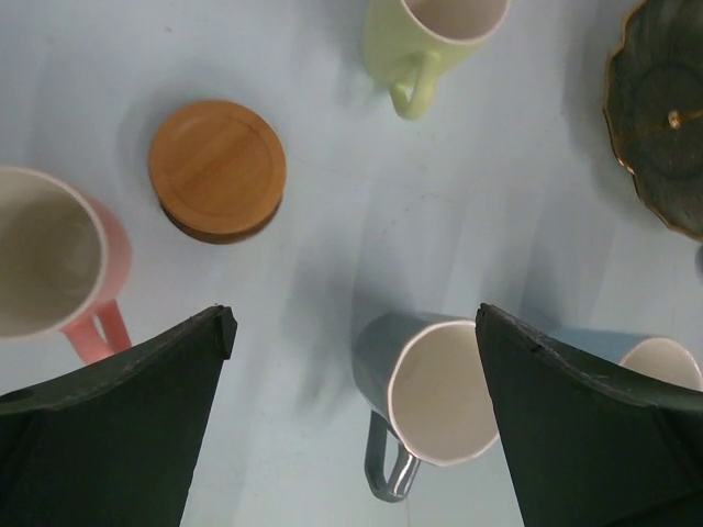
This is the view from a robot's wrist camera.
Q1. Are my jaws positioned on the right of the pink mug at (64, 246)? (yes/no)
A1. Yes

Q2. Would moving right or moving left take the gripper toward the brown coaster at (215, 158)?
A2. Left

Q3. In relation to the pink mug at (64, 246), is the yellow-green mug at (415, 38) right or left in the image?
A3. Right

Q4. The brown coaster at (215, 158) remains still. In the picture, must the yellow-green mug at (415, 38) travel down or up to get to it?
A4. Down

